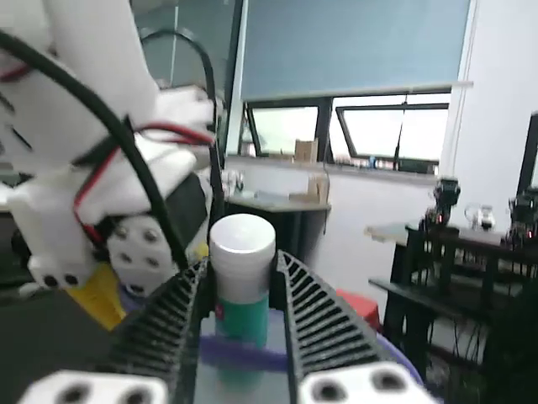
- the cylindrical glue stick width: 0.018 metres
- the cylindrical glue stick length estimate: 0.044 metres
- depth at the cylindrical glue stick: 0.124 metres
